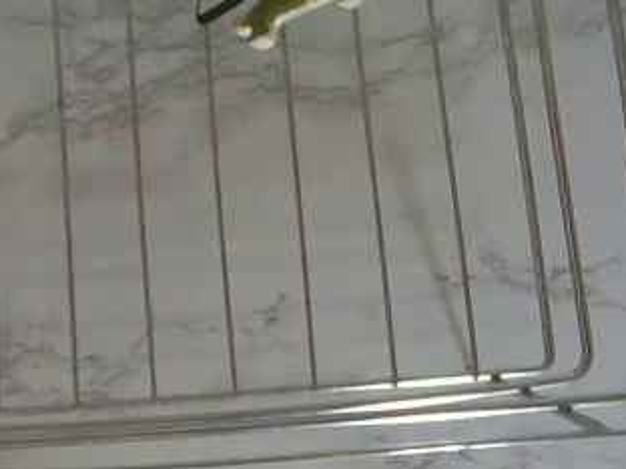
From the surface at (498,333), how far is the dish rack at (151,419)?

~145 mm

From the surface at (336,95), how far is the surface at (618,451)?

~185 mm

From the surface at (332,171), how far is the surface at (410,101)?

~45 mm

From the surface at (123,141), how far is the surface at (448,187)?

~137 mm

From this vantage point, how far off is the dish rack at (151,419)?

~309 mm

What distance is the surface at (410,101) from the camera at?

~349 mm

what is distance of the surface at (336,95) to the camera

~346 mm

